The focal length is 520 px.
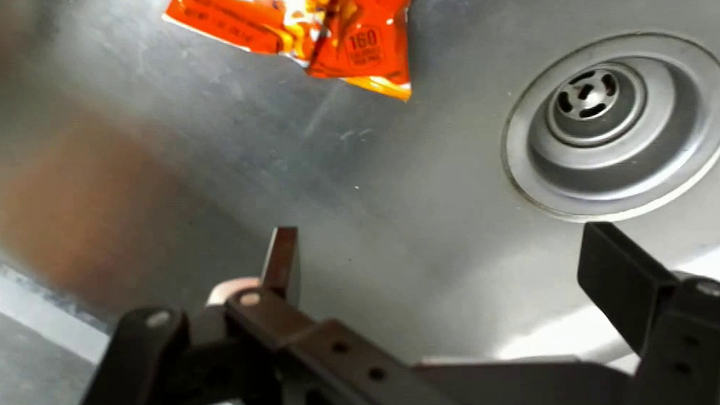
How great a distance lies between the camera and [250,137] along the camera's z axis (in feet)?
0.940

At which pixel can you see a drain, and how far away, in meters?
[620,127], 0.319 meters

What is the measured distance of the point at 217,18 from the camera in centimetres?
22.8

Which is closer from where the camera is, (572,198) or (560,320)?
(572,198)

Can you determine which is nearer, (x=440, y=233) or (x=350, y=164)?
(x=350, y=164)

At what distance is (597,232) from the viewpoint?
0.150 meters

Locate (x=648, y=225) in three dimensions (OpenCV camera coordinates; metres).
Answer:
(0.174, 0.014, 0.323)

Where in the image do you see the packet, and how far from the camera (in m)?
(301, 13), 0.216 m

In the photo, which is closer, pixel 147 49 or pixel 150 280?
pixel 150 280

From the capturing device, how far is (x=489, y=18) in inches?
9.75

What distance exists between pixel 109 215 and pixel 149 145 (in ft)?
0.183

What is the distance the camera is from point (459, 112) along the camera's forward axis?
0.280 meters

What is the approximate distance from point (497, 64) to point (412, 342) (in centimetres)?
20.7

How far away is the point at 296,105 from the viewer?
10.85 inches

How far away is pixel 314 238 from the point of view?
0.327 meters

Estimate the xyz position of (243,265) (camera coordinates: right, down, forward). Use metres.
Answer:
(-0.063, 0.034, 0.283)

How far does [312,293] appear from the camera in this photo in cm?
34.5

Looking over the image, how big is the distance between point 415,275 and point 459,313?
46 mm

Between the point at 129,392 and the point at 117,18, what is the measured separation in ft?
0.700
